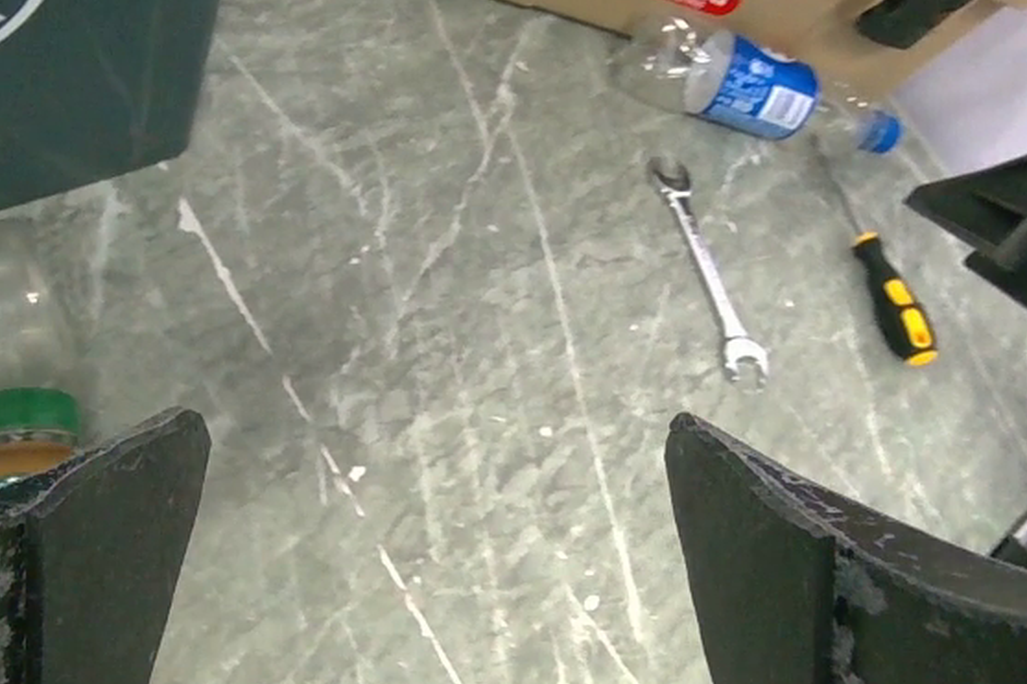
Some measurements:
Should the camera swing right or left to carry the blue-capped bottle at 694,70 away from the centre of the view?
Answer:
Left
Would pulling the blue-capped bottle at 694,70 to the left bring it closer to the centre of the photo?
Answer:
Yes
